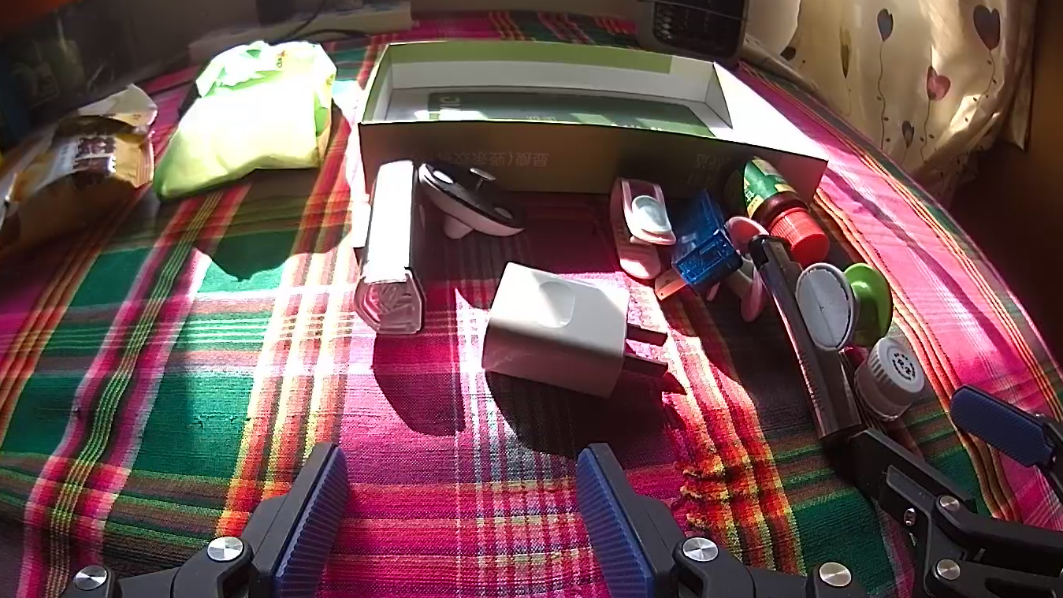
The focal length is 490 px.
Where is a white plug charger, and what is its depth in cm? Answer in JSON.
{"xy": [554, 330], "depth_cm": 13.2}
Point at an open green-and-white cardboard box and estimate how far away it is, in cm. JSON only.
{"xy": [589, 157], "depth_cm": 19.9}
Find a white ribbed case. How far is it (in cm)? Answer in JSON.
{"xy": [388, 247], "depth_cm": 15.0}
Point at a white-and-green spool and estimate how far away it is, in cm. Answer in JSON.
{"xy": [845, 302], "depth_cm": 13.2}
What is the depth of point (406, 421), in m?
0.136
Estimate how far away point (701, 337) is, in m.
0.156
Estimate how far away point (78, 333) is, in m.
0.160
